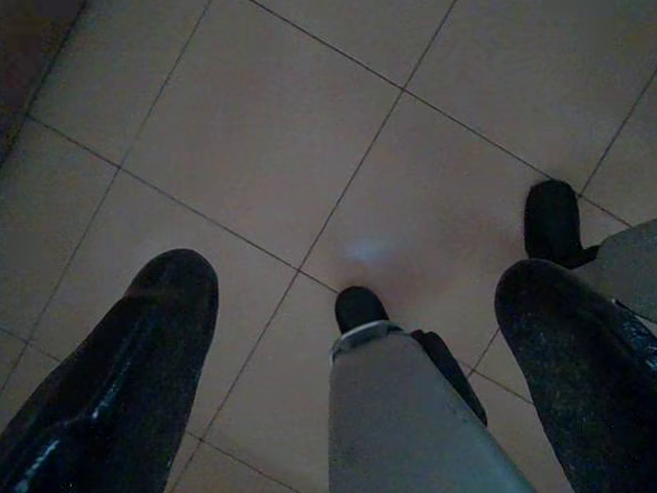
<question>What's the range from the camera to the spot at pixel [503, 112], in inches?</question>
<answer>about 25.1 in</answer>
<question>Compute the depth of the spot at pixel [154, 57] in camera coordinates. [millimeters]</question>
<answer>about 633 mm</answer>
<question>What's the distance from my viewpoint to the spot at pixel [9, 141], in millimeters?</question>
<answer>about 641 mm</answer>
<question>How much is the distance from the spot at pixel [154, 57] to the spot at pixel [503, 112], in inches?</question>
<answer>about 19.7 in</answer>
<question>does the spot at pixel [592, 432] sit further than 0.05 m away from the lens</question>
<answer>yes</answer>
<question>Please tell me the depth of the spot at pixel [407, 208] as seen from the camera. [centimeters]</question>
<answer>about 65.2 cm</answer>
